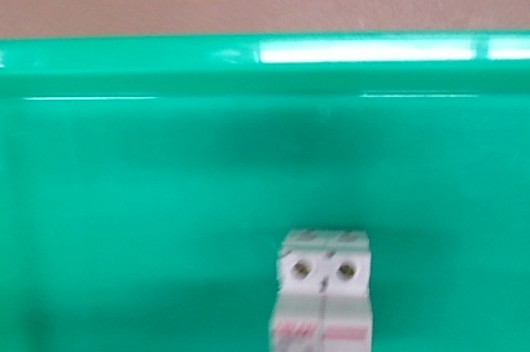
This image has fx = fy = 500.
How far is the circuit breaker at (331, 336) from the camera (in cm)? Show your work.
True span ≈ 3.6 cm
Edge pixels: (271, 336), (371, 336)
Apparent span = 371 - 271 = 100 px
Depth = focal length × true span / apparent span = 500 × 3.6 / 100 = 18.0 cm
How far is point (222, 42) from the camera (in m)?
0.191
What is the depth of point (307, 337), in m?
0.179
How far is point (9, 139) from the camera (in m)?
0.237
